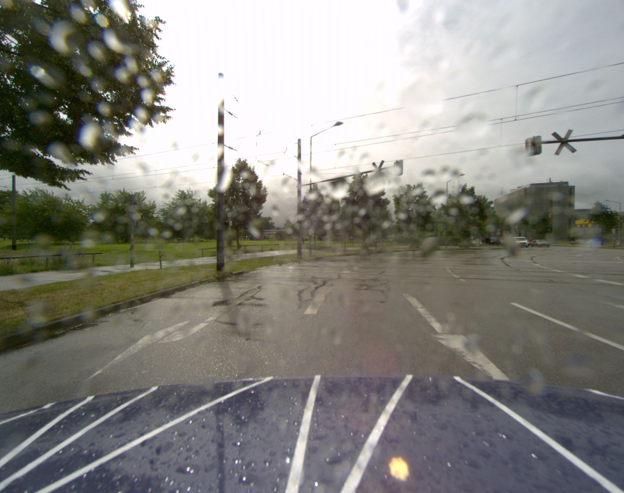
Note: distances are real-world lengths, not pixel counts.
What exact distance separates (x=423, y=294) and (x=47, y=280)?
13.8 meters

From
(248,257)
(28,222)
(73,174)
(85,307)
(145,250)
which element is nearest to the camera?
(85,307)

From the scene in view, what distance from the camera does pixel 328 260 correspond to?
2123cm

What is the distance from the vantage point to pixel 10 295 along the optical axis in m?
7.99

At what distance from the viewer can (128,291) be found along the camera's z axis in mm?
8352

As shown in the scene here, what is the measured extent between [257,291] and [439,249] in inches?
1302

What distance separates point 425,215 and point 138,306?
36.3 meters

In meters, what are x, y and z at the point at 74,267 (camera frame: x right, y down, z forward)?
(-11.79, 1.05, 13.90)

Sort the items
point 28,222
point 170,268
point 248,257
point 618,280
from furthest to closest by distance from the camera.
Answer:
point 28,222
point 248,257
point 170,268
point 618,280

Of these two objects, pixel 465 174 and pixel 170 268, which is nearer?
pixel 170 268

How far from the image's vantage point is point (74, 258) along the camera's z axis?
14029 mm

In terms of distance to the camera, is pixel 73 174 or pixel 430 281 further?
pixel 430 281

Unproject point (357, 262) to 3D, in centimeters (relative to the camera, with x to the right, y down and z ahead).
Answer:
(307, 104, 1805)

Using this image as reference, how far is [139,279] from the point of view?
1055 centimetres

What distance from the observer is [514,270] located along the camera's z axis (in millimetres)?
12629

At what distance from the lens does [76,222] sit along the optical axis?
4323 cm

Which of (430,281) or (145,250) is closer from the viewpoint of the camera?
(430,281)

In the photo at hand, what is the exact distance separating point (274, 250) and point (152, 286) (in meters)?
20.6

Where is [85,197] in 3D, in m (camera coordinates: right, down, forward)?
(-36.91, -8.00, 45.11)

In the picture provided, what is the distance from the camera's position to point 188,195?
5274cm

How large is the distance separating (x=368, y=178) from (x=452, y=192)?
719 inches

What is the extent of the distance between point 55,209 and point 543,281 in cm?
5695

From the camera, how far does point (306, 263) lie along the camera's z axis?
17.6 metres
